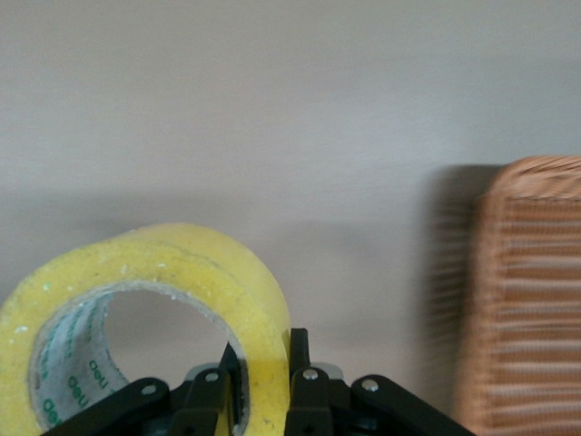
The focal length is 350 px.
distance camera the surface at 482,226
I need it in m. 0.273 m
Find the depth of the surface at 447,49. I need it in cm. 29.7 cm
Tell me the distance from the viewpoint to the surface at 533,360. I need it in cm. 33.8 cm
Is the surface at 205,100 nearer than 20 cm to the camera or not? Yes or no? No
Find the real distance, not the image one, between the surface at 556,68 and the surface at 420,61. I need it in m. 0.126 m
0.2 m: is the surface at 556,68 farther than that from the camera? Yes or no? Yes
